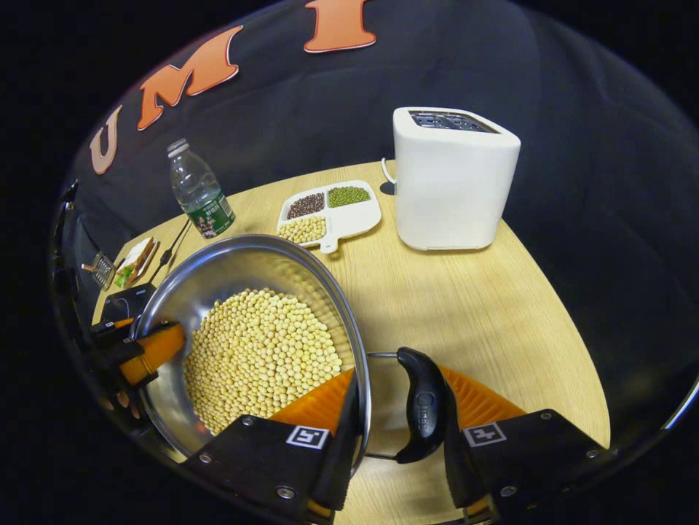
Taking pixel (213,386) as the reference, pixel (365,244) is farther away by 13.6 cm.
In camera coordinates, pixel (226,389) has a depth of 16.4 cm.
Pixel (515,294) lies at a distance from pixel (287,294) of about 24.3 cm.
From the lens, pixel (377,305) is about 23.6 cm away.
